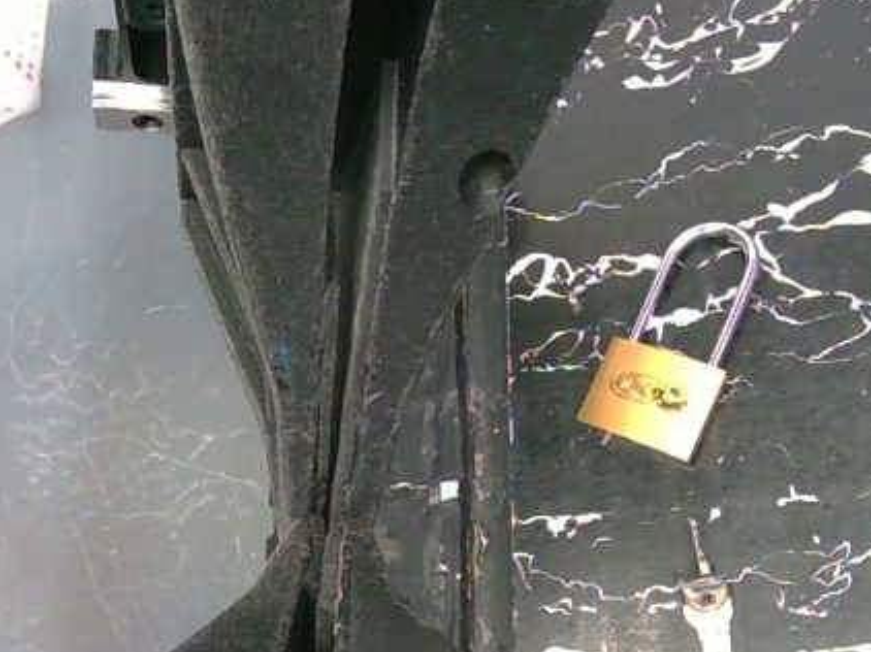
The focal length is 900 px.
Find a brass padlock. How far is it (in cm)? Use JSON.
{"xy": [655, 388], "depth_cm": 41.6}
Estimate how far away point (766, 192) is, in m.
0.430
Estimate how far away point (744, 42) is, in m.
0.455
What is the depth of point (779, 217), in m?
0.425
